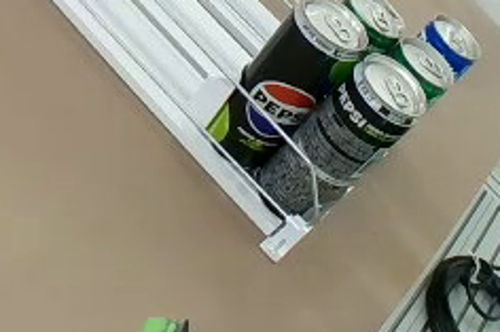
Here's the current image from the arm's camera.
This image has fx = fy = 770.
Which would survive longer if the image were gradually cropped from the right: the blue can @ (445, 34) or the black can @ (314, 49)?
the black can

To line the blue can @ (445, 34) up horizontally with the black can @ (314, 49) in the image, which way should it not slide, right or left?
right

